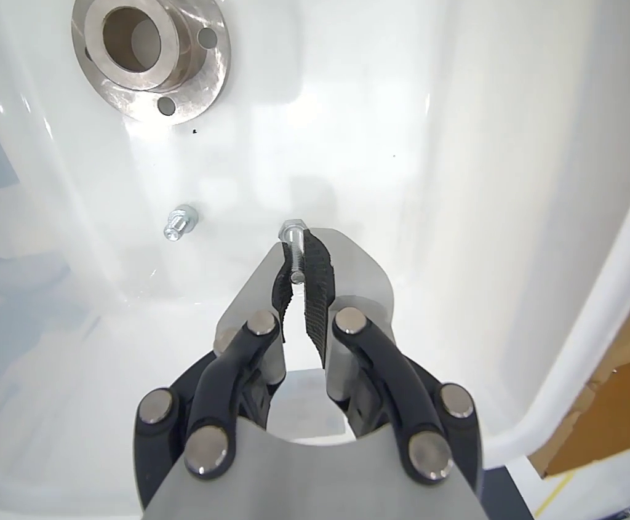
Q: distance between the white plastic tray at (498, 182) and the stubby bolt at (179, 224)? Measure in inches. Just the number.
6.5
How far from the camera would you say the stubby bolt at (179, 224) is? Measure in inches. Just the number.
5.4
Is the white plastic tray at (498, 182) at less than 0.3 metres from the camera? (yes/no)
yes
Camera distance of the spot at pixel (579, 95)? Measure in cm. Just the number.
13.2
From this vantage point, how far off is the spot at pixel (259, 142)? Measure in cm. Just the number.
13.2
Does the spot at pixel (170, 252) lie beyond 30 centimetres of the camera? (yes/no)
no
